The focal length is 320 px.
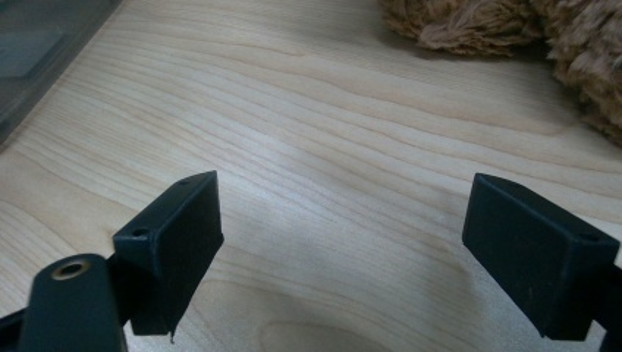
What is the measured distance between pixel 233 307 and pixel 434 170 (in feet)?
0.303

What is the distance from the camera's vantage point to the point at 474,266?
4.22 inches

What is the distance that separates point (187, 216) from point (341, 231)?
6.2 cm

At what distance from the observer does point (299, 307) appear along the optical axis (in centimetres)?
10.7

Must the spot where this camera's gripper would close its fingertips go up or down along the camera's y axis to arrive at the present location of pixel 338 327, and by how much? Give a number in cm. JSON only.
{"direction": "down", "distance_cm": 4.2}

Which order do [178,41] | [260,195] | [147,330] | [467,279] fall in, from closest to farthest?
[147,330] → [467,279] → [260,195] → [178,41]

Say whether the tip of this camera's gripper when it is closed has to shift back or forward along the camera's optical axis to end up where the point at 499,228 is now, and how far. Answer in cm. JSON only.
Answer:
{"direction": "back", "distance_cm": 3.3}

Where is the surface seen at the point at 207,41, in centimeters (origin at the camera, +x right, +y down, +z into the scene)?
(-6.5, -8.5, 20.1)

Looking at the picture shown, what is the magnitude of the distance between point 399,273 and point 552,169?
74 millimetres

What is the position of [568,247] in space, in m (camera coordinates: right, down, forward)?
(0.049, 0.014, 0.060)

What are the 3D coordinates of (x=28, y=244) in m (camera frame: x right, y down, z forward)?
(-0.118, 0.029, 0.133)

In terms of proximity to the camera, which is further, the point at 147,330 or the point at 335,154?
the point at 335,154

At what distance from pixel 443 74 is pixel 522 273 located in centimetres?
11.5

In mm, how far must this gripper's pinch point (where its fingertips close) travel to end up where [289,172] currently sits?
32

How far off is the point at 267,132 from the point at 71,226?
0.094 metres

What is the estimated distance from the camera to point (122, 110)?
0.174 metres

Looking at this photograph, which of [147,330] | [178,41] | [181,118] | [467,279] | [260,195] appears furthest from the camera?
[178,41]

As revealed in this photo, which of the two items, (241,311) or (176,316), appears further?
(241,311)

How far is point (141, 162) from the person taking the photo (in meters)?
0.151

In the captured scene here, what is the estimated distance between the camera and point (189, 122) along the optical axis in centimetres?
16.2

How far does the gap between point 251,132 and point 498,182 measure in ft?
0.349

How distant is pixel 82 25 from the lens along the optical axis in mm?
230

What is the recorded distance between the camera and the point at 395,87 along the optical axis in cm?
15.8

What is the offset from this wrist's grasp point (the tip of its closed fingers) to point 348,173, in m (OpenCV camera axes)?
(0.007, -0.007, 0.021)

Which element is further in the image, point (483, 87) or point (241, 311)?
point (483, 87)

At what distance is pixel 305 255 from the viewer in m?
0.116

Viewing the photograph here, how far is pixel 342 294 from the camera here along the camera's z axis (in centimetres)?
10.7
